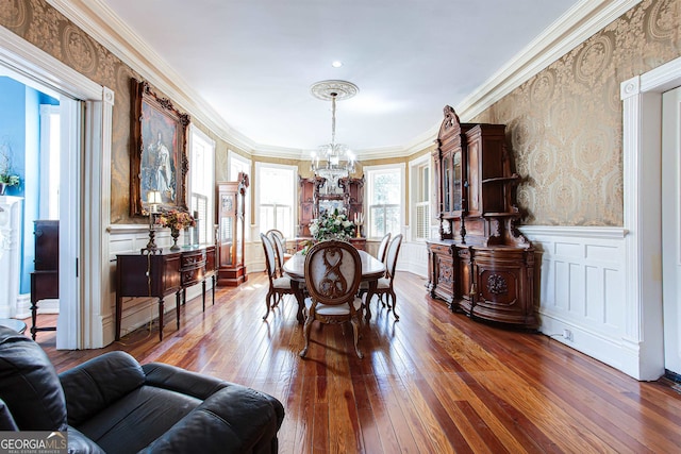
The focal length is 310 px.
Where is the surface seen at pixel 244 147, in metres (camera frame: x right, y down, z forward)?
(-2.12, -1.75, 6.83)

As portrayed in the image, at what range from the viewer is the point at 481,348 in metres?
2.84

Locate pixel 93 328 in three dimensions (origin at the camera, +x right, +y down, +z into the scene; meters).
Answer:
(-2.24, 0.91, 2.81)

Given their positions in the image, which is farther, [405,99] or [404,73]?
[405,99]

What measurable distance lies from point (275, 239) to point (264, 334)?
130cm

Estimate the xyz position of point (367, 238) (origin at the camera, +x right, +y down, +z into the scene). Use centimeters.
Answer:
(67, 29, 765)

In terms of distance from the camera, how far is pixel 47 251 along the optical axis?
296 centimetres

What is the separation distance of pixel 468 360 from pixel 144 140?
3908 millimetres

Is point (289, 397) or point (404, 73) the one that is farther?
point (404, 73)

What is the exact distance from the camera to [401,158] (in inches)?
291

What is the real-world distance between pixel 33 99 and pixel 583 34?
6.03 m

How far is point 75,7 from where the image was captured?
2.49 metres

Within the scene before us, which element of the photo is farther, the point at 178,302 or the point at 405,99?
the point at 405,99

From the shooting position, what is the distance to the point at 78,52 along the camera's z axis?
8.50ft

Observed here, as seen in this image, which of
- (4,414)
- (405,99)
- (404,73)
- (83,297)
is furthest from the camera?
(405,99)

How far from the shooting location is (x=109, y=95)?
291 cm

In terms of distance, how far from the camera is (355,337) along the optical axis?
106 inches

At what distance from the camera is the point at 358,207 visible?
7598mm

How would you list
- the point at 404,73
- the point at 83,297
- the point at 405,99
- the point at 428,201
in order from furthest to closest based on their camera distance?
the point at 428,201 > the point at 405,99 > the point at 404,73 > the point at 83,297

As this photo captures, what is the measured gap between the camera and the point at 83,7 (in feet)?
8.37

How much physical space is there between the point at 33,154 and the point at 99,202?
6.37ft

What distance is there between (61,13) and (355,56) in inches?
100

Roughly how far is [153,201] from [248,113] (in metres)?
2.60
